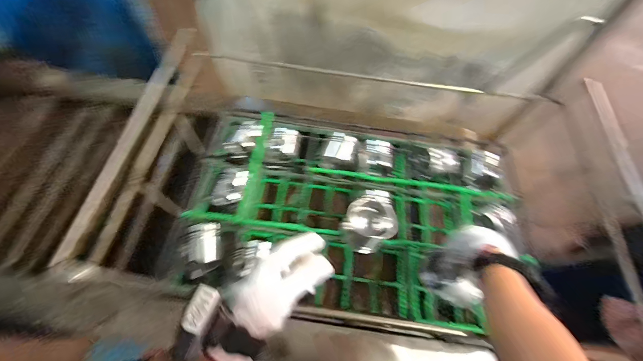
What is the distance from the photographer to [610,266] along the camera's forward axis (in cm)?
55.5

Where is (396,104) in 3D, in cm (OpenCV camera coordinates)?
(36.5, -36.7, 132.9)

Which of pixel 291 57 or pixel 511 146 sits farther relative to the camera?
pixel 511 146

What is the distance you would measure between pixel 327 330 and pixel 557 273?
0.589 meters

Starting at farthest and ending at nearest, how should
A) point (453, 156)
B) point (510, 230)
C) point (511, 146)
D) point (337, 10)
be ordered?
point (511, 146) > point (337, 10) > point (453, 156) > point (510, 230)

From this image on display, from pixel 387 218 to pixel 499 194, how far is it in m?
0.358

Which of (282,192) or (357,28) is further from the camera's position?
(357,28)

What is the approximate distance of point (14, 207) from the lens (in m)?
0.811

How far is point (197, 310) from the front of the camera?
0.275 metres

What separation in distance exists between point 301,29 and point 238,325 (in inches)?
51.49

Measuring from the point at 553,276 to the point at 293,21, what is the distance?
4.386 ft

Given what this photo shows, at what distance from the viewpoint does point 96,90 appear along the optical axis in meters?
1.011

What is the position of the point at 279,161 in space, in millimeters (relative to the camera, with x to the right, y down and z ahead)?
(-109, -50, 713)

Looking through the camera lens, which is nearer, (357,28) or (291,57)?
(357,28)

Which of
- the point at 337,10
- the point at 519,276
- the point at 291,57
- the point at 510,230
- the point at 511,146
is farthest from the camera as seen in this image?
the point at 511,146

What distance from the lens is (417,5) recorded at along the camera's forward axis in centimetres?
99.7

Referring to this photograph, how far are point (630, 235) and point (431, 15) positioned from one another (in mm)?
868

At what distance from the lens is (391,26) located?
1.148 meters

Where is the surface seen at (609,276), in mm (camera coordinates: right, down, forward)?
(598, 200, 570)

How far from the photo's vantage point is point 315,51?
133.5 centimetres

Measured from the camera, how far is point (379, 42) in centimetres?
118.0

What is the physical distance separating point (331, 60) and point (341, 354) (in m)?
1.228

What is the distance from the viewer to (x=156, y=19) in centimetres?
74.2
